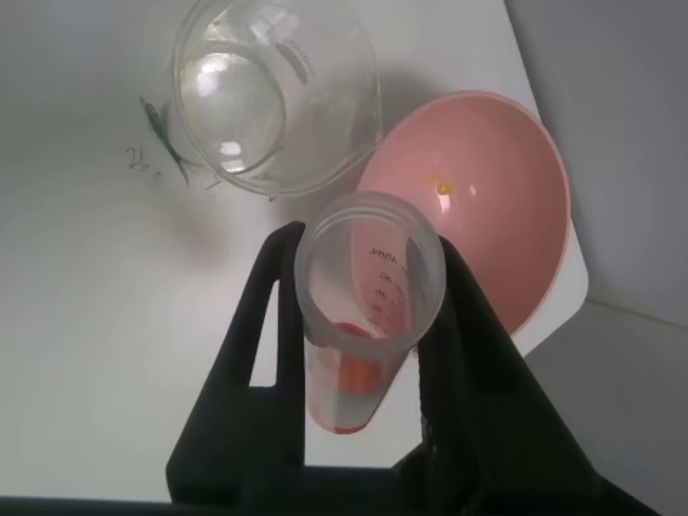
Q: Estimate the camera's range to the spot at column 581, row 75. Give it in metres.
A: 0.319 metres
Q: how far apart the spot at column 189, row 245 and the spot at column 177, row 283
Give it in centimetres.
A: 2.3 centimetres
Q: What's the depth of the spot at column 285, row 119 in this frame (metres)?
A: 0.276 metres
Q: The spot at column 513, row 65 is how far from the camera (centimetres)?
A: 34.5 centimetres
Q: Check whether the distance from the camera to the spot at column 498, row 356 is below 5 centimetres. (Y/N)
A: N
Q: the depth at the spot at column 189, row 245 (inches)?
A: 10.5 inches
